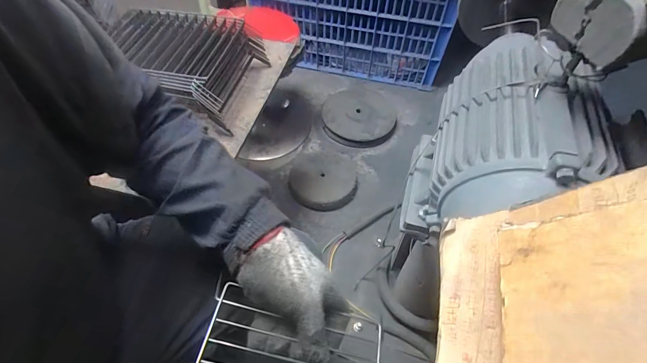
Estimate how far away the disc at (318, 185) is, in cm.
118.2
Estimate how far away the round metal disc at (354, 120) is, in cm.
134.9
